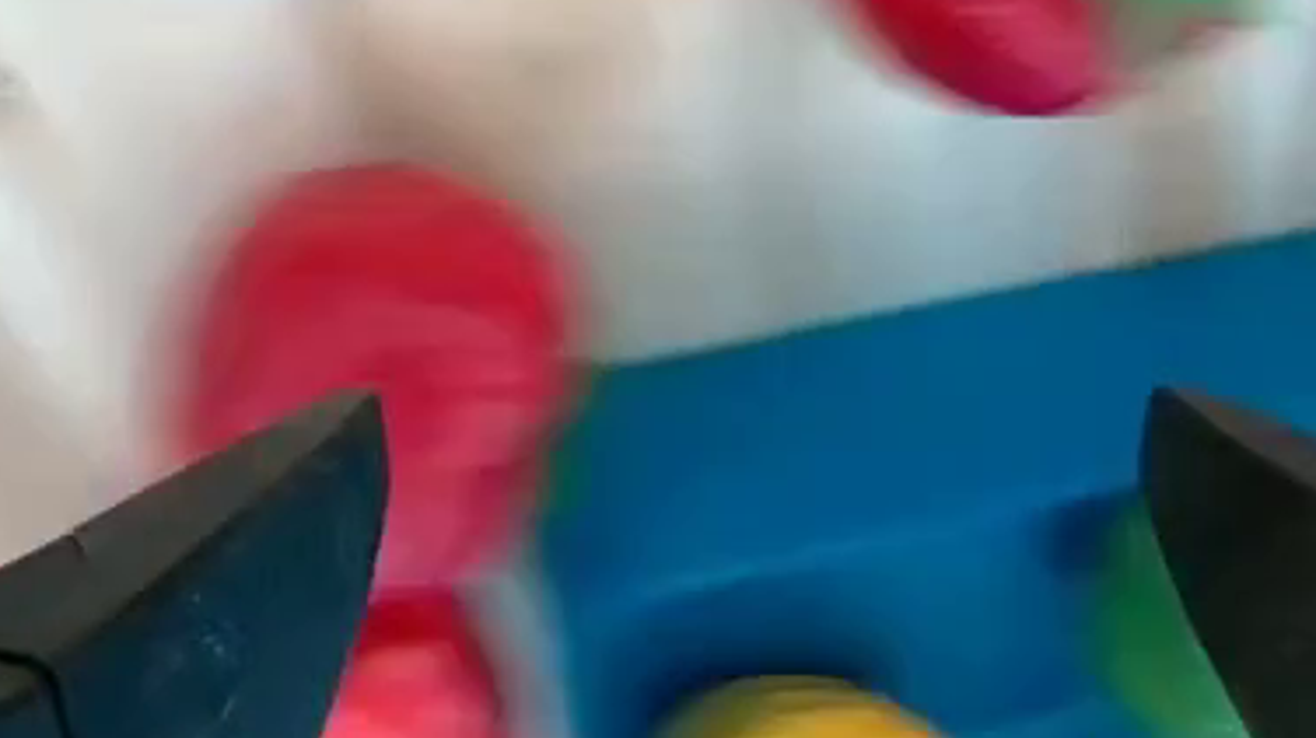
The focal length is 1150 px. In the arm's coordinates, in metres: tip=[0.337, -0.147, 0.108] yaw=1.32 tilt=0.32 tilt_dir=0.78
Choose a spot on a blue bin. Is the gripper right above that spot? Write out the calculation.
Blue bin: at (845, 487)
Where the gripper would land: (553, 51)
Error right in the image ~ 0.038 m
Error up in the image ~ -0.065 m
Image right, in the arm's axes = (cos(yaw), sin(yaw)) = (cos(1.32), sin(1.32)) = (0.248, 0.969)
Image up, in the arm's axes = (-sin(yaw), cos(yaw)) = (-0.969, 0.248)
Move = error right * image right + error up * image up = 0.038 * (0.248, 0.969) + (-0.065) * (-0.969, 0.248) = (0.072, 0.021) m
Target = tip + move = (0.337, -0.147) + (0.072, 0.021) = (0.409, -0.126) m
Length of the move = sqrt(0.072**2 + 0.021**2) = 0.075 m
Lined up (within 0.02 m)? 0.075 >= 0.02, so no
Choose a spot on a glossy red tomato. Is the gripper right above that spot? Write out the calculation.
Glossy red tomato: at (386, 281)
Where the gripper would land: (553, 51)
Error right in the image ~ -0.034 m
Error up in the image ~ -0.017 m
Image right, in the arm's axes = (cos(yaw), sin(yaw)) = (cos(1.32), sin(1.32)) = (0.248, 0.969)
Image up, in the arm's axes = (-sin(yaw), cos(yaw)) = (-0.969, 0.248)
Move = error right * image right + error up * image up = -0.034 * (0.248, 0.969) + (-0.017) * (-0.969, 0.248) = (0.008, -0.037) m
Target = tip + move = (0.337, -0.147) + (0.008, -0.037) = (0.345, -0.184) m
Length of the move = sqrt(0.008**2 + (-0.037)**2) = 0.038 m
Lined up (within 0.02 m)? 0.038 >= 0.02, so no
